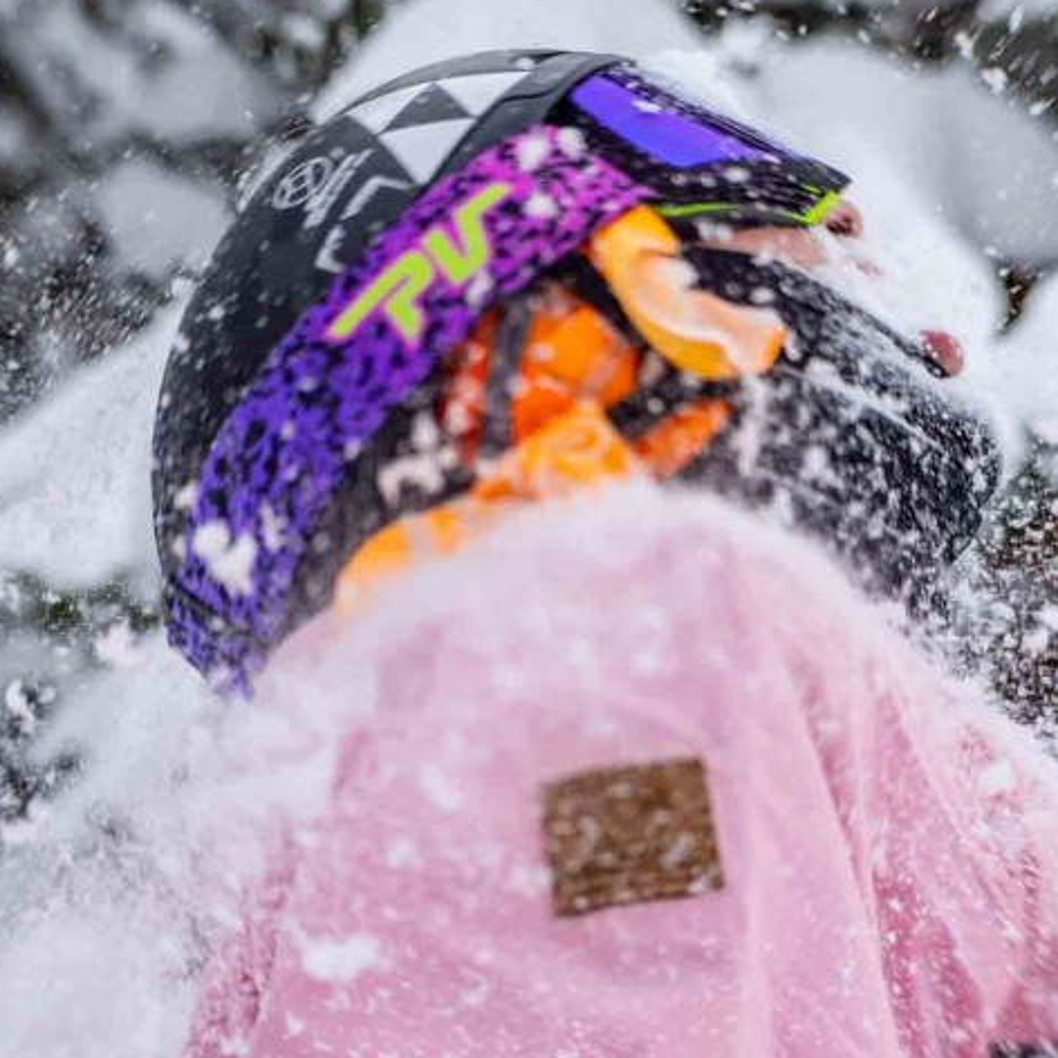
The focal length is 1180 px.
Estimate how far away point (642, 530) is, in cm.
40.1
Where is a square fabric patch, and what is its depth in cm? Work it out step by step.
Location: (630, 834)
Endpoints: (548, 852), (711, 819)
Size in the image = √((711 − 548)² + (852 − 819)²) = 166 px
Actual size ≈ 5.6 cm
Distance from the camera = focal length × actual size ÷ size in the image = 1180 × 5.6 ÷ 166 = 39.8 cm
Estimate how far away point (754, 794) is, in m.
0.398
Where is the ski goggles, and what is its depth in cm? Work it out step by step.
Location: (700, 153)
Endpoints: (568, 93), (828, 211)
Size in the image = √((828 − 568)² + (211 − 93)²) = 286 px
Actual size ≈ 10.9 cm
Distance from the camera = focal length × actual size ÷ size in the image = 1180 × 10.9 ÷ 286 = 45.0 cm
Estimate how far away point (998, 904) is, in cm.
49.9
